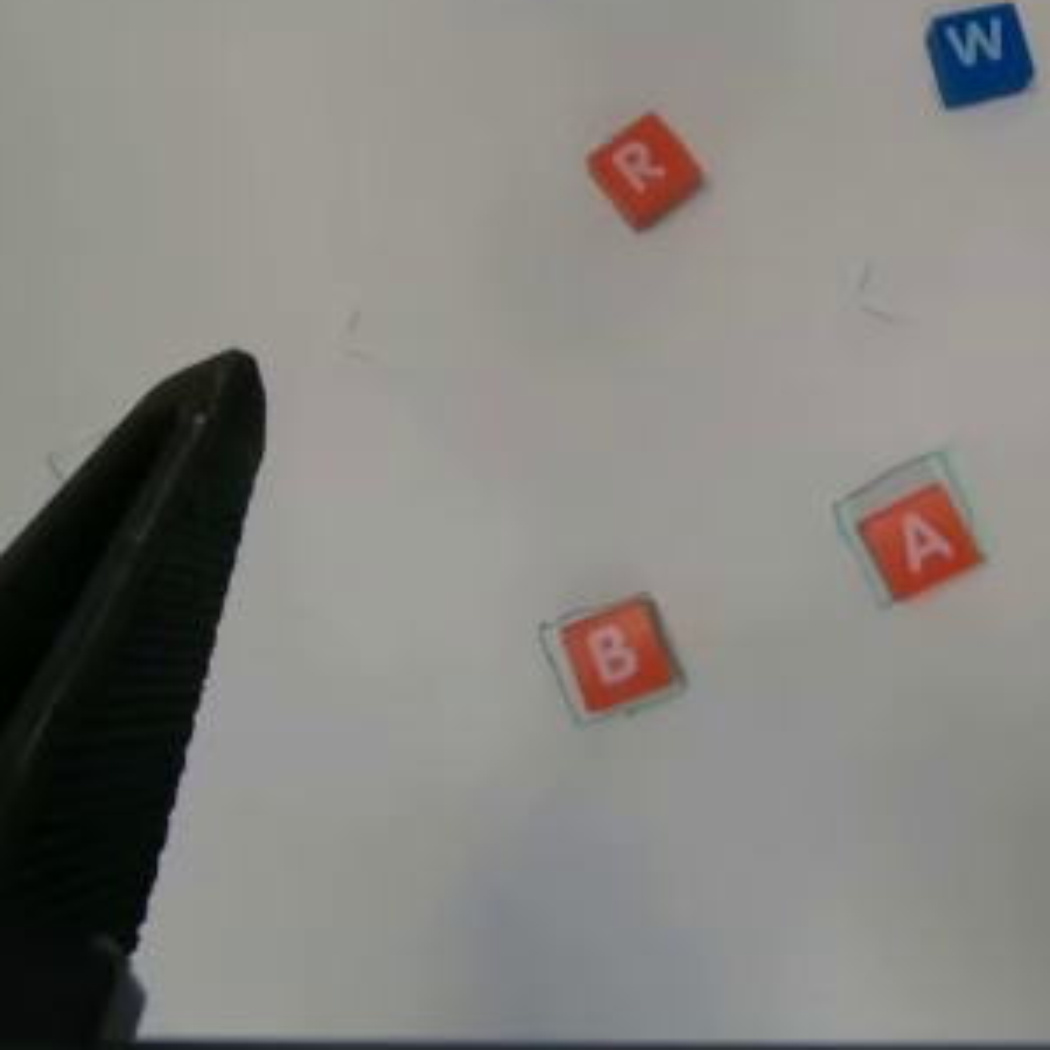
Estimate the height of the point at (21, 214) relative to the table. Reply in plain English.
Its height is 0.0 cm.

